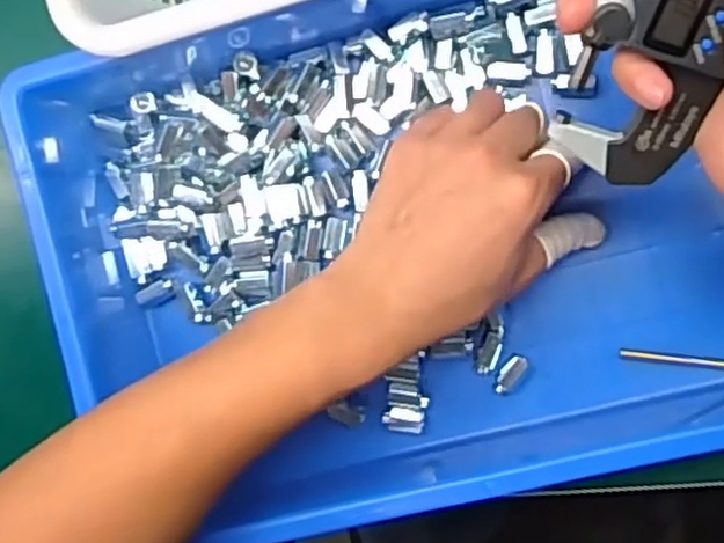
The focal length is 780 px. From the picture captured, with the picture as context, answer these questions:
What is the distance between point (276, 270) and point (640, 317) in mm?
188

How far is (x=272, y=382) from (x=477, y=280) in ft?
0.309

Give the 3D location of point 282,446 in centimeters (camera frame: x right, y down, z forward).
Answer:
(-3.8, 8.6, 39.5)

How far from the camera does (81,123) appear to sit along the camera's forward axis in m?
0.434

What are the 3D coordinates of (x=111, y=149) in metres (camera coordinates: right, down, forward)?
(-0.135, -0.067, 0.442)

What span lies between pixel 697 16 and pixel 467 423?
0.778 feet

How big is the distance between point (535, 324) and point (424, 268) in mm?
98

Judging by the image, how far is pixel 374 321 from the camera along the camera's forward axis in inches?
12.80

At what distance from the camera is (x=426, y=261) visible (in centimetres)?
32.1

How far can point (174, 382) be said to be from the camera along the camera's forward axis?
0.335 meters

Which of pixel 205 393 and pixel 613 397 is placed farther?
pixel 613 397

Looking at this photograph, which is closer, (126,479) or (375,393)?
(126,479)

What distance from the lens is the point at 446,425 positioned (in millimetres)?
403

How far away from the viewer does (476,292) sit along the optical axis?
0.325 meters

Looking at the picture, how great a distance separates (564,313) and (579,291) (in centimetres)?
1.4

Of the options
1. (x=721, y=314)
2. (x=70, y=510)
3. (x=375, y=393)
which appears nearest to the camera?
(x=70, y=510)

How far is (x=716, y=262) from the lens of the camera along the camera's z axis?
1.203ft

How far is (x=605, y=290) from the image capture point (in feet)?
1.249

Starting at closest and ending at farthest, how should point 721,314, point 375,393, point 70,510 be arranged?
point 70,510 < point 721,314 < point 375,393

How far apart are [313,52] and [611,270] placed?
187mm

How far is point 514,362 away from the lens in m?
0.386

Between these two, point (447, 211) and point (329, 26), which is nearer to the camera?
point (447, 211)

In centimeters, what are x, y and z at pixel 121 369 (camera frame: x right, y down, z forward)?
(-12.0, 4.9, 41.2)
